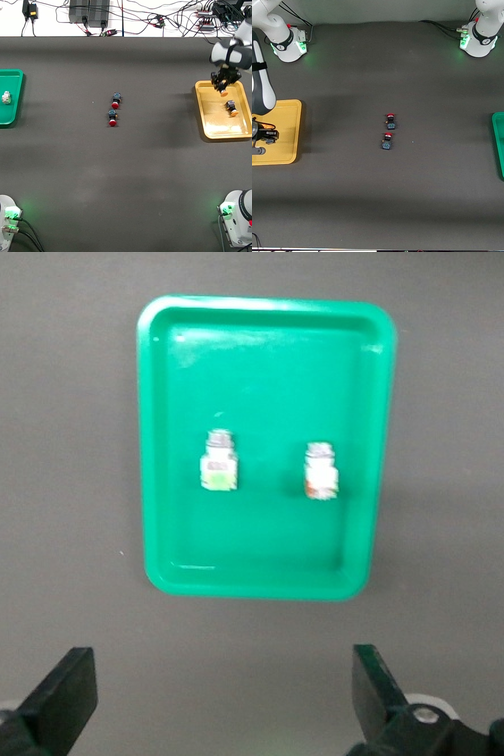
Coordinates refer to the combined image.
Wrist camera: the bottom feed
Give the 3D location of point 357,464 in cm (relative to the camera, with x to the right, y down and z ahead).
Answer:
(12.1, -4.5, 50.6)

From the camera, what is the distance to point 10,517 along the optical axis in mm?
535

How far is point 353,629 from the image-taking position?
1.877 ft

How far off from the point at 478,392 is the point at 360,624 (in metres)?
0.315

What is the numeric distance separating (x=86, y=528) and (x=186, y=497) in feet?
0.429

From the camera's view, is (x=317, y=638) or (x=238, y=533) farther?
(x=317, y=638)

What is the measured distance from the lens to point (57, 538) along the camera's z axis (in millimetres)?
542

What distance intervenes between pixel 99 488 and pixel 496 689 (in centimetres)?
59.0

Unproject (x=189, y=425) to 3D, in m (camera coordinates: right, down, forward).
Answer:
(-0.070, -0.090, 0.502)

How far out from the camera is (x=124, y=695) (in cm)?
60.4

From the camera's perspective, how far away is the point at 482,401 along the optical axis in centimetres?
49.2

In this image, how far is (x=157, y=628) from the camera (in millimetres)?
575

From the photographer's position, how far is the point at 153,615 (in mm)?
570

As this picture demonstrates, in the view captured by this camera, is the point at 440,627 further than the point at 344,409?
Yes

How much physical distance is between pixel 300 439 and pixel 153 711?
0.425 meters

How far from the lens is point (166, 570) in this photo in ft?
1.748

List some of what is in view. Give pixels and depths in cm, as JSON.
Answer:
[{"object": "green tray", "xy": [171, 402], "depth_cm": 49.5}]
